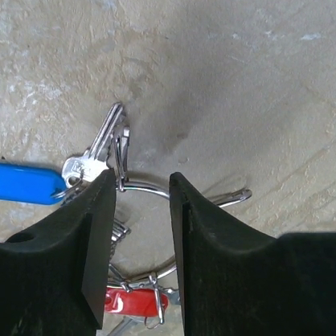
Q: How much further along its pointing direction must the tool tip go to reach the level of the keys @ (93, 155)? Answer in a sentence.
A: That'd be 0.5 inches.
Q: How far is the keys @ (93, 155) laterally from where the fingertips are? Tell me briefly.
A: Roughly 1.0 inches to the left for the keys @ (93, 155).
